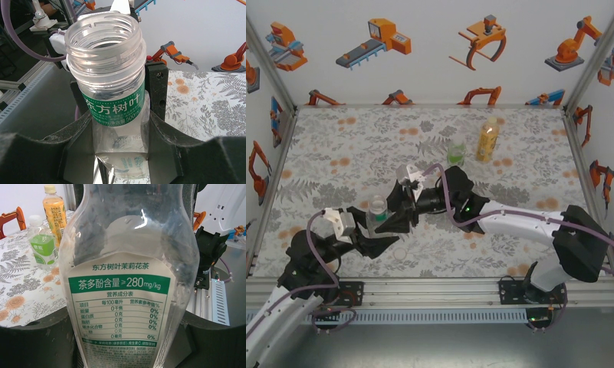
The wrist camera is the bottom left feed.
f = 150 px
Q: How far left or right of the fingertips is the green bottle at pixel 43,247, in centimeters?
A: 22.6 left
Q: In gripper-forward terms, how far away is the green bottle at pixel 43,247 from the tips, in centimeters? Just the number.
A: 25.2
